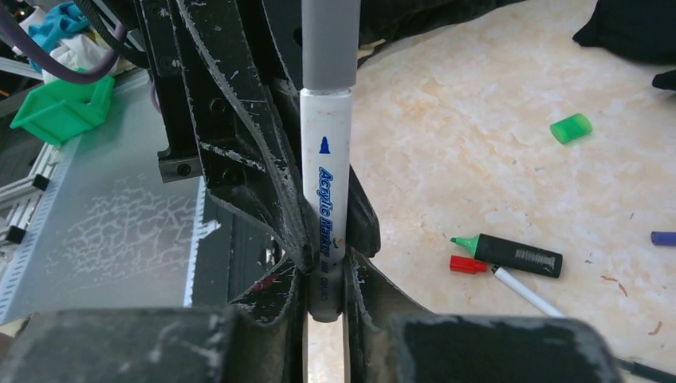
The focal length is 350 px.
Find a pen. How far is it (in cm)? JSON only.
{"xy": [329, 28], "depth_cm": 7.6}
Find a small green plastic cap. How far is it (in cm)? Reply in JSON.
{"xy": [571, 128], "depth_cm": 37.1}
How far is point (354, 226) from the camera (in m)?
0.118
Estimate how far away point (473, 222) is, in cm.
36.7
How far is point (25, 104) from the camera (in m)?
0.733
